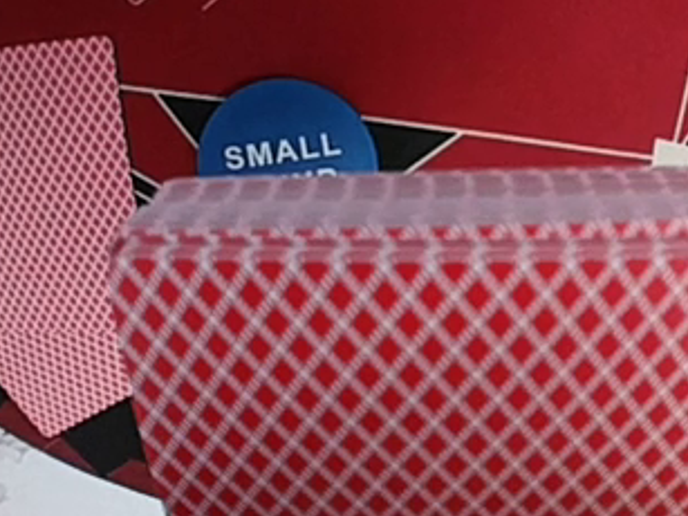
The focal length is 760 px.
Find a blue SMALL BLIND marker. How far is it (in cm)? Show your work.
Pixel: (285, 124)
Opposite edges: (204, 128), (363, 125)
Size in pixels = √((363 - 204)² + (128 - 125)²) = 159 px
Real size ≈ 4.3 cm
Distance from the camera = focal length · real size / size in pixels = 760 · 4.3 / 159 = 20.6 cm
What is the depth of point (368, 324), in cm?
6.4
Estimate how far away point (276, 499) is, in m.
0.070
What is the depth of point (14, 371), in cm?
21.3
